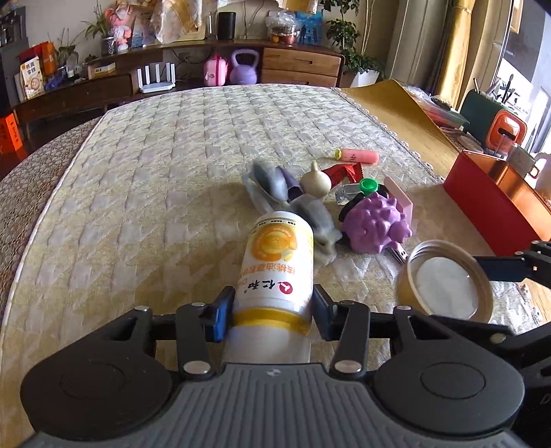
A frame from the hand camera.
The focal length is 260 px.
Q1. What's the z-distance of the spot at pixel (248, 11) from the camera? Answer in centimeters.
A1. 131.2cm

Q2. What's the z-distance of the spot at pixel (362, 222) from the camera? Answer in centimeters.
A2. 18.7cm

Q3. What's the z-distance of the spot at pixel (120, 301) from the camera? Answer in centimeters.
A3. 15.9cm

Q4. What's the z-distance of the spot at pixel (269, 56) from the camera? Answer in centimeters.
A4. 131.7cm

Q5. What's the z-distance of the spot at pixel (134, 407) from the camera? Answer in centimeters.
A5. 4.1cm

